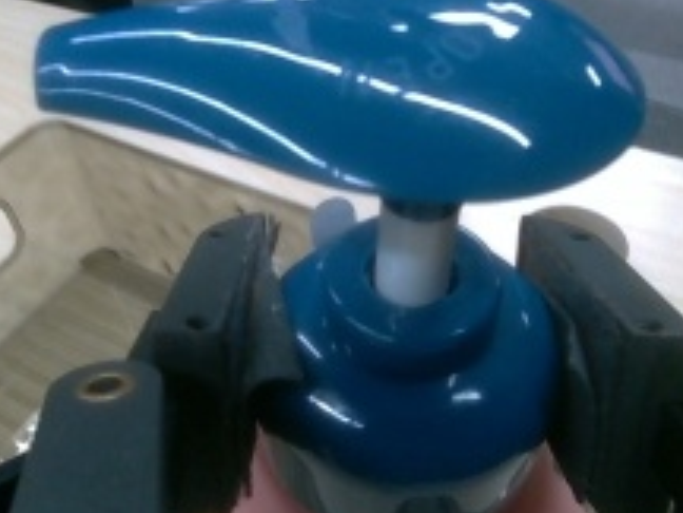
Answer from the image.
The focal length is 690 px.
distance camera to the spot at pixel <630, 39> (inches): 66.1
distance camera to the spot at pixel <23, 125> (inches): 16.3
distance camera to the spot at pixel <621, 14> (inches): 69.5
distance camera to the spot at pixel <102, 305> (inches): 12.2
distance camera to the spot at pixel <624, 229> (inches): 13.1
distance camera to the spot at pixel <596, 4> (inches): 71.1
